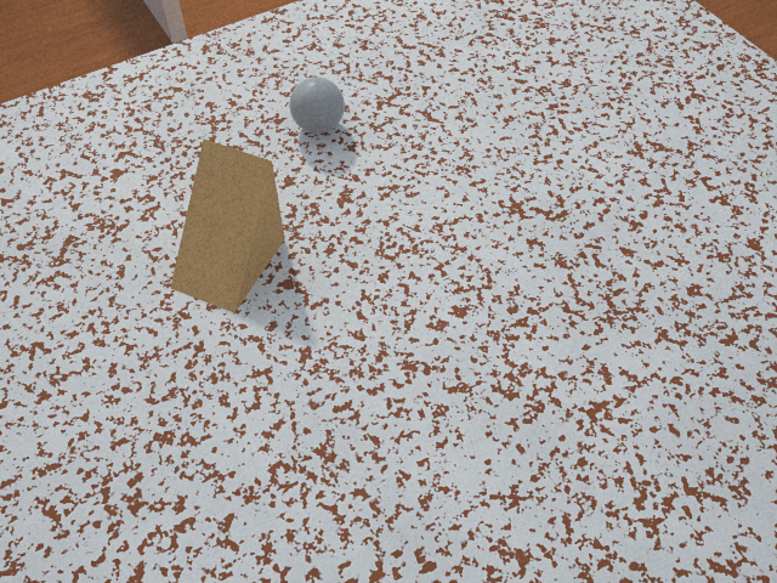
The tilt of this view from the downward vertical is 36 deg.
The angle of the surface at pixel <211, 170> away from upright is 42 deg.
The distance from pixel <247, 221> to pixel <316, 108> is 0.128 metres.
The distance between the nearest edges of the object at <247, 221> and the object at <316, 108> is 0.092 metres.
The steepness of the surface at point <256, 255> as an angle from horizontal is 90 deg.
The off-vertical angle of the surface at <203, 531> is 90 deg.
